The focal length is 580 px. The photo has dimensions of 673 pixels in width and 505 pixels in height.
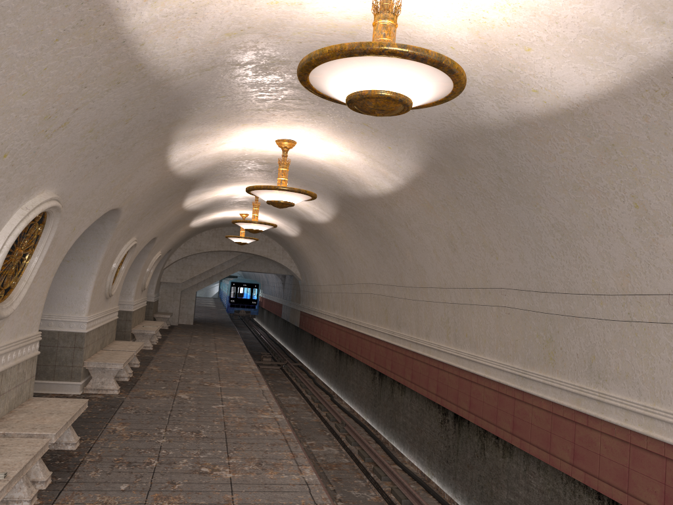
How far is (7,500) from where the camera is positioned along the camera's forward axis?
15.5ft

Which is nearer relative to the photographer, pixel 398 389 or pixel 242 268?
pixel 398 389

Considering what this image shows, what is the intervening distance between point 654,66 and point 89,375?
30.7 ft

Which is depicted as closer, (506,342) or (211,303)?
(506,342)

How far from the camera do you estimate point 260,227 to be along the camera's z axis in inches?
499

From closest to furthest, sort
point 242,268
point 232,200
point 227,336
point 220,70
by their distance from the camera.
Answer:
point 220,70 → point 232,200 → point 227,336 → point 242,268

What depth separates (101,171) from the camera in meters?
6.01

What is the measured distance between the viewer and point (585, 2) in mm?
3444

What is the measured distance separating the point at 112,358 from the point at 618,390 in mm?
7841

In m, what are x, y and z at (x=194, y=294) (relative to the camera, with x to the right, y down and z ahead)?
(-5.89, 1.76, 24.23)

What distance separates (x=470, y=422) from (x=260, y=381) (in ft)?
16.0

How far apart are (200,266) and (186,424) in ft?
50.4

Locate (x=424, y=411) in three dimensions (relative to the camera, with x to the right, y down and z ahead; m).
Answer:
(1.53, 2.76, 10.10)

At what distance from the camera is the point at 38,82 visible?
3.49 metres

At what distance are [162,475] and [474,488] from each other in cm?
444

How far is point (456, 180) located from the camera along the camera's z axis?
270 inches

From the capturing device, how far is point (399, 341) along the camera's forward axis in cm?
1139

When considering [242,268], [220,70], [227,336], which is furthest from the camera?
[242,268]

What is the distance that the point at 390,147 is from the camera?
23.7 feet

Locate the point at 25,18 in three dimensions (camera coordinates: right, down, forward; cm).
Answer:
(-153, -115, 287)

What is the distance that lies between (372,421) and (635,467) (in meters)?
8.37

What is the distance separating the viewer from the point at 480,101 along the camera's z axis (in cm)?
512

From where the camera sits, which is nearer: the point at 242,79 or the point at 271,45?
the point at 271,45
